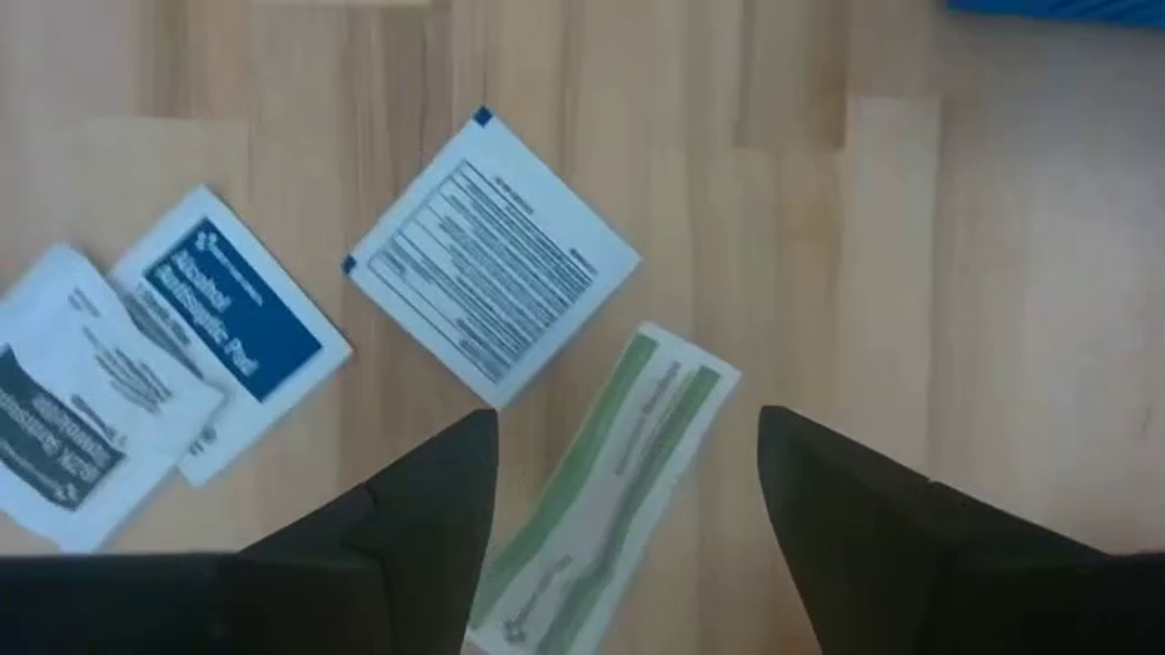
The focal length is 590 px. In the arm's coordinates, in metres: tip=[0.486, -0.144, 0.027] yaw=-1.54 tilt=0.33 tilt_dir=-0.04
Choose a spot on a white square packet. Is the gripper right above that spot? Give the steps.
White square packet: at (492, 273)
Going straight down, the gripper lands at: (619, 405)
Error right in the image ≈ -0.029 m
Error up in the image ≈ 0.030 m
Image right, in the arm's axes = (cos(yaw), sin(yaw)) = (cos(-1.54), sin(-1.54)) = (0.031, -1.000)
Image up, in the arm's axes = (-sin(yaw), cos(yaw)) = (1.000, 0.031)
Move = error right × image right + error up × image up = -0.029 × (0.031, -1.000) + 0.030 × (1.000, 0.031) = (0.029, 0.030) m
New position = tip + move = (0.486, -0.144) + (0.029, 0.030) = (0.515, -0.114) m
Distance to move = √(0.029² + 0.030²) = 0.042 m
Lined up (within 0.02 m)? 0.042 ≥ 0.02, so no
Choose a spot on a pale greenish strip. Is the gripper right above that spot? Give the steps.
Pale greenish strip: at (610, 490)
Going straight down, the gripper lands at: (619, 405)
Error right in the image ≈ -0.002 m
Error up in the image ≈ -0.021 m
Image right, in the arm's axes = (cos(yaw), sin(yaw)) = (cos(-1.54), sin(-1.54)) = (0.031, -1.000)
Image up, in the arm's axes = (-sin(yaw), cos(yaw)) = (1.000, 0.031)
Move = error right × image right + error up × image up = -0.002 × (0.031, -1.000) + (-0.021) × (1.000, 0.031) = (-0.021, 0.001) m
New position = tip + move = (0.486, -0.144) + (-0.021, 0.001) = (0.465, -0.143) m
Distance to move = √((-0.021)² + 0.001²) = 0.021 m
Lined up (within 0.02 m)? 0.021 ≥ 0.02, so no
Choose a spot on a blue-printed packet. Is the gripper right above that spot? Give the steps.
Blue-printed packet: at (230, 312)
Going straight down, the gripper lands at: (619, 405)
Error right in the image ≈ -0.089 m
Error up in the image ≈ 0.022 m
Image right, in the arm's axes = (cos(yaw), sin(yaw)) = (cos(-1.54), sin(-1.54)) = (0.031, -1.000)
Image up, in the arm's axes = (-sin(yaw), cos(yaw)) = (1.000, 0.031)
Move = error right × image right + error up × image up = -0.089 × (0.031, -1.000) + 0.022 × (1.000, 0.031) = (0.019, 0.090) m
New position = tip + move = (0.486, -0.144) + (0.019, 0.090) = (0.505, -0.054) m
Distance to move = √(0.019² + 0.090²) = 0.092 m
Lined up (within 0.02 m)? 0.092 ≥ 0.02, so no
